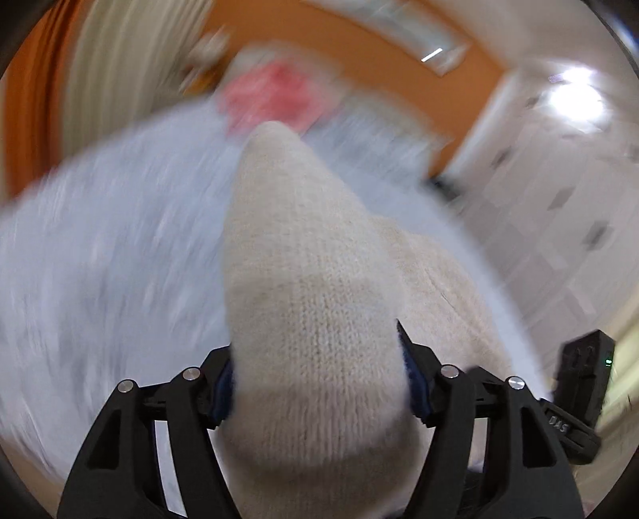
Prompt: Distance from camera to pixel column 288, row 72: does it exceed 280 cm?
Response: No

Prompt: Say how much deeper pixel column 192, row 119 sits than pixel column 153, row 161. Give it in cm.
Response: 32.0 cm

Prompt: Looking at this photo, what's the depth of pixel column 488, row 245? Give it in cm.
Response: 174.3 cm

